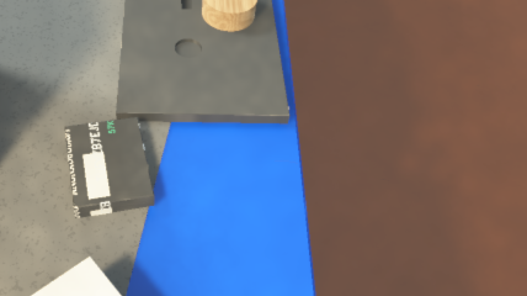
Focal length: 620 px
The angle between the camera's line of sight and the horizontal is 52°.
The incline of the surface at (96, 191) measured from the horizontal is 0°.
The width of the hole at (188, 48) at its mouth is 2.2 cm.
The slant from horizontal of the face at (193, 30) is 0°.
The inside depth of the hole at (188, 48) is 0.4 cm.
